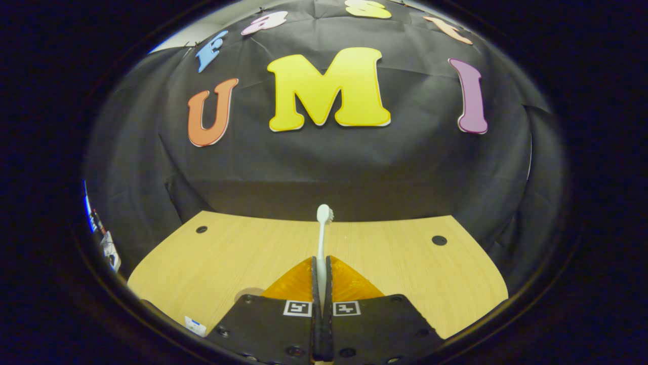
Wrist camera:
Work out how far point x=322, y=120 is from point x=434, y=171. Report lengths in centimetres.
roughly 35.3 centimetres

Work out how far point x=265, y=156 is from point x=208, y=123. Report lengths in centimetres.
roughly 29.2 centimetres

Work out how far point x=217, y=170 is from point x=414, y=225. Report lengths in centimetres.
roughly 69.2 centimetres

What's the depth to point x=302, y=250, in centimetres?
roughly 39.7 centimetres

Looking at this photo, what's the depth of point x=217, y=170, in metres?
roughly 0.505 metres

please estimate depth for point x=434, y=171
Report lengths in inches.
roughly 15.8 inches

